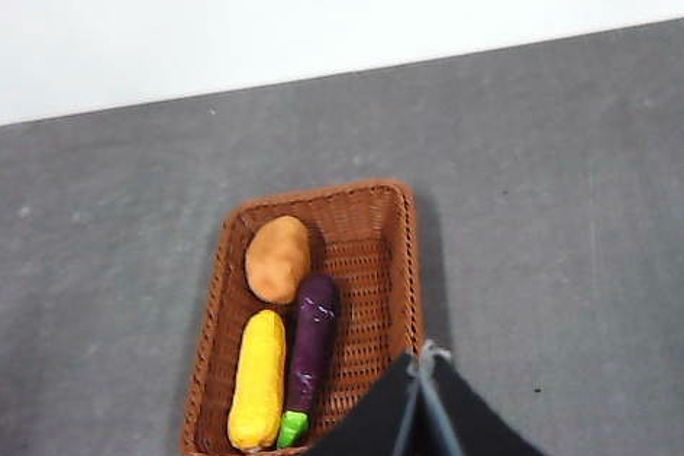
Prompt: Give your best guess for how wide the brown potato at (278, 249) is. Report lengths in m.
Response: 0.058 m

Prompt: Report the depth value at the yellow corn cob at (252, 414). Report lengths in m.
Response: 0.511 m

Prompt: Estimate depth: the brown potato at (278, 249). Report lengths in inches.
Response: 23.8 in

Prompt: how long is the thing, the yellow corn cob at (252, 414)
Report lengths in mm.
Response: 123 mm

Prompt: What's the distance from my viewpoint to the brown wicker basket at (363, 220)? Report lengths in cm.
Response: 66.7 cm

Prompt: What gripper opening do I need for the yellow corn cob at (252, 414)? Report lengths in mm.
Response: 39 mm

